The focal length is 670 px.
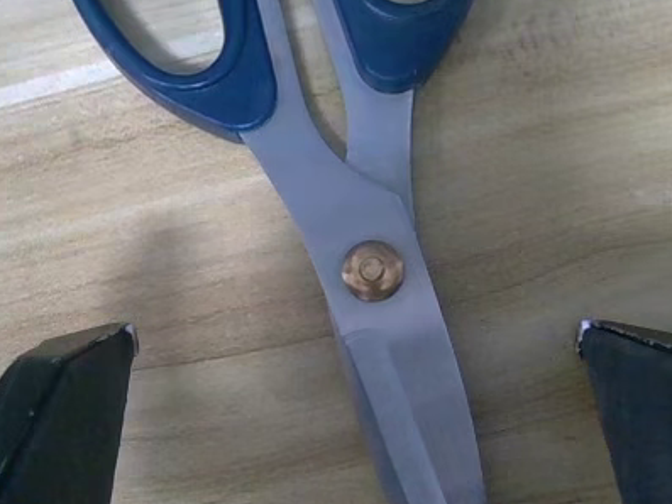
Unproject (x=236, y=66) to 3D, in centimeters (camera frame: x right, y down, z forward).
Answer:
(-1.8, -3.3, 12.0)

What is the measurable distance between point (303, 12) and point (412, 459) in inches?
3.26

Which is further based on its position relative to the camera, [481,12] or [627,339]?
[481,12]

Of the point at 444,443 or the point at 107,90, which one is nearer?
the point at 444,443

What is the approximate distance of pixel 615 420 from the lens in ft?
0.30

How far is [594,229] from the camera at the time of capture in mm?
119

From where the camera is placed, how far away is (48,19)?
135 millimetres

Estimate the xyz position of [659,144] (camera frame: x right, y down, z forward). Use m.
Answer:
(0.057, -0.019, 0.122)

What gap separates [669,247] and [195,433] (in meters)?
0.09

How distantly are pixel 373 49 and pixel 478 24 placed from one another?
0.02m

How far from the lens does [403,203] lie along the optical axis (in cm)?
11.4

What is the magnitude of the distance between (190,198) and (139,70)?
0.03 m

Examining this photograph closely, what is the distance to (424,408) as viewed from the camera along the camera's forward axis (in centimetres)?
10.8

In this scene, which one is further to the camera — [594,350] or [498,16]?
[498,16]

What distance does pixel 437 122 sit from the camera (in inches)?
4.96

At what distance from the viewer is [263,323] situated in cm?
12.2

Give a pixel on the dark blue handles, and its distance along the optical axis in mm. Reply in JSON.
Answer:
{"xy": [239, 16], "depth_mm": 121}

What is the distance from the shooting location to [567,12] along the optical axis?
12.6 cm
